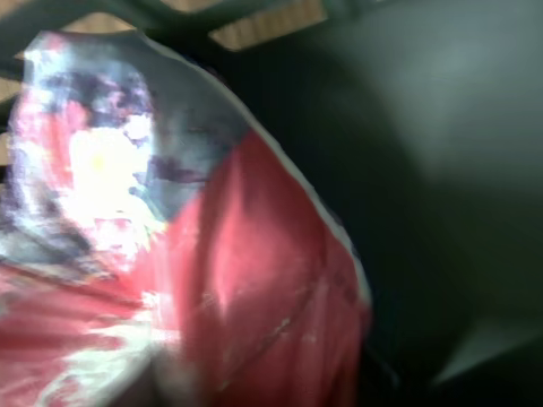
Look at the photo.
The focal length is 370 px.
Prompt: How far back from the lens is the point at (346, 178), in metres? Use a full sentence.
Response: The estimated depth of the point at (346, 178) from the camera is 0.110 metres.

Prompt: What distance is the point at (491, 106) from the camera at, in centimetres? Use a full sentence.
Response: The range from the camera to the point at (491, 106) is 9.6 centimetres.

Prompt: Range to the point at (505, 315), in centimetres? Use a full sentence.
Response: Seen from the camera, the point at (505, 315) lies at a depth of 10.3 centimetres.

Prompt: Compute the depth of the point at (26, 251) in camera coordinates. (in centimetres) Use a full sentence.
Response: The camera sees the point at (26, 251) at a depth of 7.7 centimetres.

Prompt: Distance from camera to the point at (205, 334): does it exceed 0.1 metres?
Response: no

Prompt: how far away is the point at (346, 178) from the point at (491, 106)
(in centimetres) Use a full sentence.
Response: From the point at (491, 106) to the point at (346, 178) it is 4.1 centimetres.

